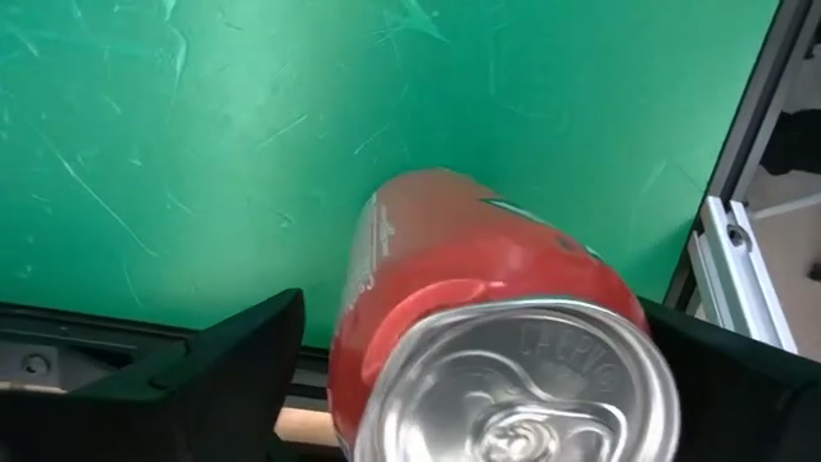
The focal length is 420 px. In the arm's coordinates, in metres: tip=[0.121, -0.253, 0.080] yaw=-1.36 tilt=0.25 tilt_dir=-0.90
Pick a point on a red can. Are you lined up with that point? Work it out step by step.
Red can: at (475, 282)
Spot straight below the gripper: (453, 308)
Gap right in the image ≈ -0.010 m, after correcting for the viewing angle (in raw pixels, the point is right of the landing spot)
Gap up in the image ≈ 0.024 m
Image right, in the arm's axes = (cos(yaw), sin(yaw)) = (cos(-1.36), sin(-1.36)) = (0.209, -0.978)
Image up, in the arm's axes = (-sin(yaw), cos(yaw)) = (0.978, 0.209)
Move = gap right · image right + gap up · image up = -0.010 · (0.209, -0.978) + 0.024 · (0.978, 0.209) = (0.021, 0.015) m
New position = tip + move = (0.121, -0.253) + (0.021, 0.015) = (0.142, -0.238) m
Distance to move = √(0.021² + 0.015²) = 0.026 m
Lined up (within 0.02 m)? 0.026 ≥ 0.02, so no
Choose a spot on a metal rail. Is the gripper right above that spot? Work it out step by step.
Metal rail: at (725, 257)
Spot straight below the gripper: (453, 308)
Gap right in the image ≈ 0.128 m
Gap up in the image ≈ -0.005 m, after correcting for the viewing angle (in raw pixels, the point is above the landing spot)
Image right, in the arm's axes = (cos(yaw), sin(yaw)) = (cos(-1.36), sin(-1.36)) = (0.209, -0.978)
Image up, in the arm's axes = (-sin(yaw), cos(yaw)) = (0.978, 0.209)
Move = gap right · image right + gap up · image up = 0.128 · (0.209, -0.978) + (-0.005) · (0.978, 0.209) = (0.022, -0.126) m
New position = tip + move = (0.121, -0.253) + (0.022, -0.126) = (0.143, -0.379) m
Distance to move = √(0.022² + (-0.126)²) = 0.128 m
Lined up (within 0.02 m)? 0.128 ≥ 0.02, so no
